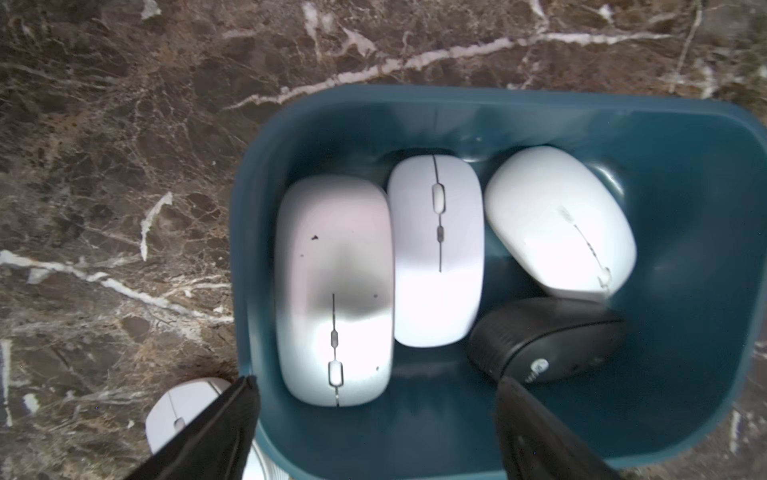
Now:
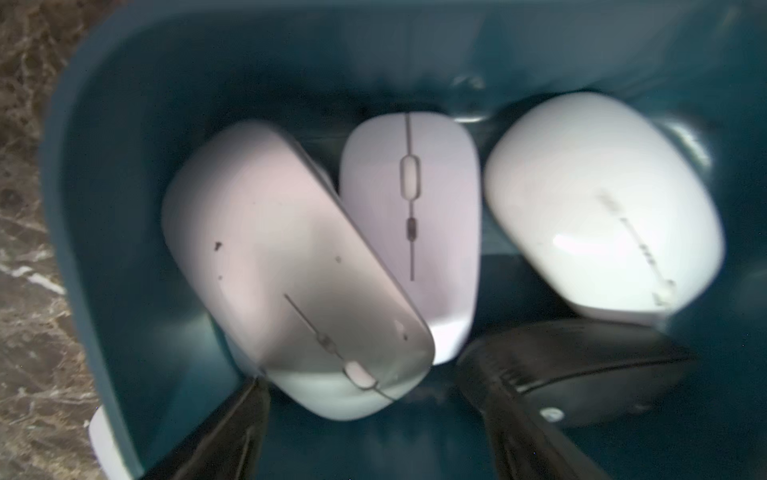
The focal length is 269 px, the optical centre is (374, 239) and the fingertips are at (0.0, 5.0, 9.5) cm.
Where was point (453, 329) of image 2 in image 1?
[467, 311]
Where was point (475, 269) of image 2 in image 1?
[481, 263]
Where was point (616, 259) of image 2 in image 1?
[572, 253]
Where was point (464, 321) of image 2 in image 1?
[474, 304]
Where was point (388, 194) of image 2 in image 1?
[424, 209]
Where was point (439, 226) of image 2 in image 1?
[458, 232]
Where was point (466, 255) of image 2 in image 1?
[475, 253]
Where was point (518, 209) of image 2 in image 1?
[507, 220]
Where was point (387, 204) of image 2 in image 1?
[424, 216]
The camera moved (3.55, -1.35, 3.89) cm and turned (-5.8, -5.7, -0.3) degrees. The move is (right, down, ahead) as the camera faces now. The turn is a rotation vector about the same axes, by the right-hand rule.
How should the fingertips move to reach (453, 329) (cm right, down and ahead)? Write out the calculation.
Match in image 1: (467, 311)
Lens distortion: small
Without the rotation = (467, 311) rotated by (5.8, 5.7, 0.3) degrees = (495, 285)
Shift in y = 285 - 329 = -44 px
Pixels from centre = 285 - 239 = 46 px
Depth = (focal length * move down - pixels from centre * move ahead) / shift = (269 * (-1.35) - 46 * 3.89) / (-44) = (-363.15 - 178.94) / (-44) = -542.09 / (-44) = 12.3 cm
Right of the camera ≈ 3.6 cm
Down from the camera ≈ 3.9 cm
Offset = (right, down, depth) - fingertips = (3.6, 3.9, 12.3) - (0.0, 5.0, 9.5) = (3.6, -1.1, 2.8) cm
Would closing now pinch that exact spot? no
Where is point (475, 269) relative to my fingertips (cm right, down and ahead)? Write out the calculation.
Match in image 1: (481, 263)
Lens distortion: small
Without the rotation = (481, 263) rotated by (5.8, 5.7, 0.3) degrees = (513, 237)
Shift in x = 513 - 475 = 38 px
Pixels from centre = 513 - 374 = 139 px
Depth = (focal length * move right - pixels from centre * move ahead) / shift = (269 * 3.55 - 139 * 3.89) / 38 = (954.95 - 540.71) / 38 = 414.24 / 38 = 10.9 cm
Right of the camera = (x - centre x) * depth / focal length = (475 - 374) * 10.9 / 269 = 4.1 cm
Down from the camera = (y - centre y) * depth / focal length = (269 - 239) * 10.9 / 269 = 1.2 cm
Offset = (right, down, depth) - fingertips = (4.1, 1.2, 10.9) - (0.0, 5.0, 9.5) = (4.1, -3.8, 1.4) cm
Would closing now pinch that exact spot? no
